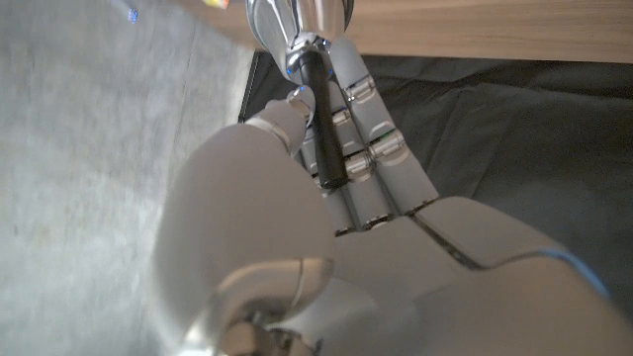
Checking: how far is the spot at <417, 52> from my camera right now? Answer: 53.1 centimetres
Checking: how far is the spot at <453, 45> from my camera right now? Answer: 46.3 centimetres
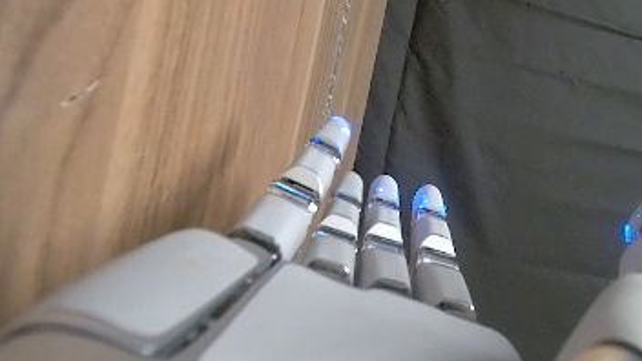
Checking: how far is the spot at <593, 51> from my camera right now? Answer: 57.6 centimetres
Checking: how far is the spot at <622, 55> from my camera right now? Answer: 56.6 centimetres
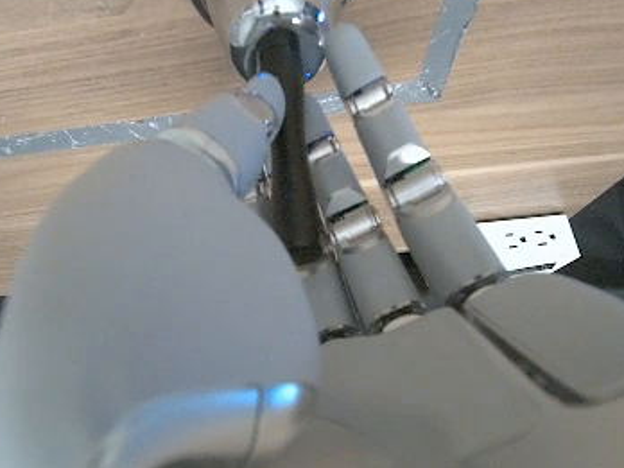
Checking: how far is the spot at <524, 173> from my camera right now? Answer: 36.6 centimetres
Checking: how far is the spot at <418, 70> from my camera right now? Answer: 24.1 centimetres
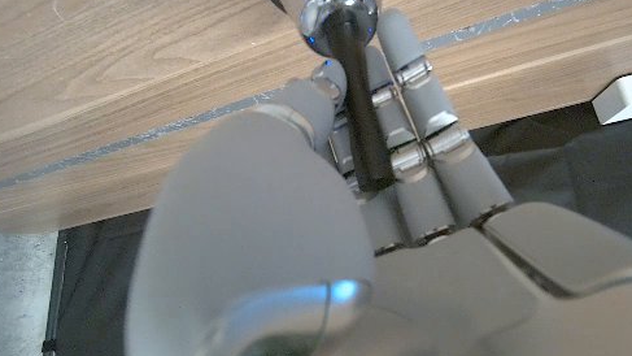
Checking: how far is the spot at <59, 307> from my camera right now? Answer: 80.7 centimetres
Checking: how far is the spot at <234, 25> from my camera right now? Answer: 26.1 centimetres
